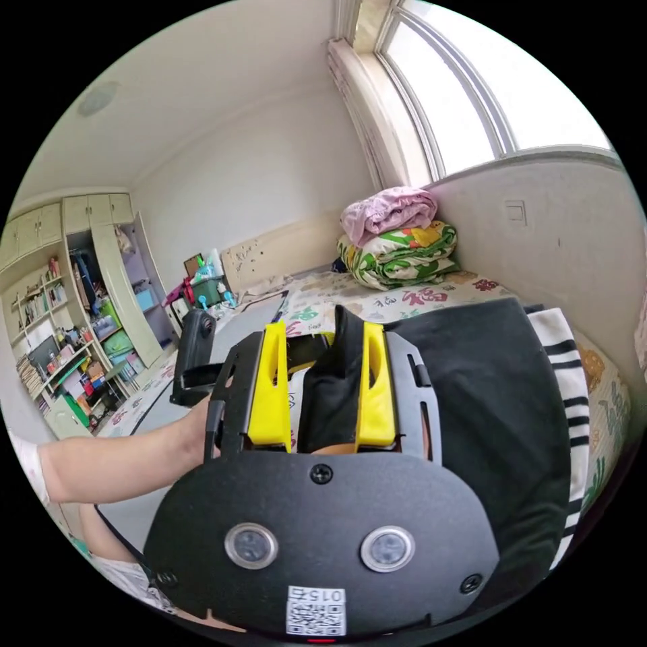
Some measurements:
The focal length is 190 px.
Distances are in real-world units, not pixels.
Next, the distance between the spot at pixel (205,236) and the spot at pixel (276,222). Approx. 1.08 m.
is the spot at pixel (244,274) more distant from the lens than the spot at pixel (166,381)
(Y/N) Y.
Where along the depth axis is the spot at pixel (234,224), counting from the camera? Approx. 2.17 m.
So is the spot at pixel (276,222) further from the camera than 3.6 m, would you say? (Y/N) N.
